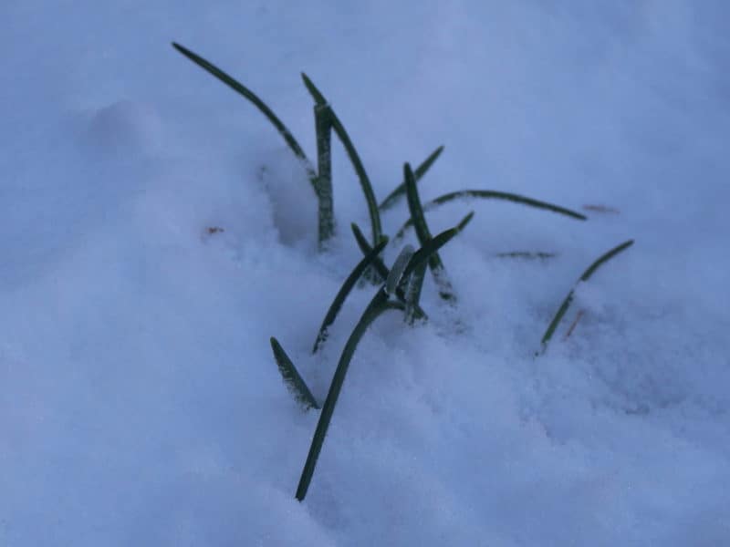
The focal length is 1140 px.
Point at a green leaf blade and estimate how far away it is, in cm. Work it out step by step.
Pixel: (292, 377)
Edge pixels: (270, 338), (310, 407)
Size in pixels = √((310 - 270)² + (407 - 338)²) = 80 px
Real size ≈ 2.4 cm
Depth = focal length · real size / size in pixels = 1140 · 2.4 / 80 = 34.2 cm
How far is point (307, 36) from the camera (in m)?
0.478
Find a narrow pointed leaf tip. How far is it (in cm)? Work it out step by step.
Pixel: (253, 100)
Edge pixels: (172, 42), (315, 175)
Size in pixels = √((315 - 172)² + (175 - 42)²) = 195 px
Real size ≈ 7.0 cm
Depth = focal length · real size / size in pixels = 1140 · 7.0 / 195 = 40.9 cm
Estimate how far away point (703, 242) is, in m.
0.416
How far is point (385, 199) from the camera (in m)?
0.424
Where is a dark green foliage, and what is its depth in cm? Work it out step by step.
Pixel: (337, 386)
Edge pixels: (297, 497), (380, 289)
Size in pixels = √((380 - 297)² + (497 - 289)²) = 224 px
Real size ≈ 6.5 cm
Depth = focal length · real size / size in pixels = 1140 · 6.5 / 224 = 33.1 cm
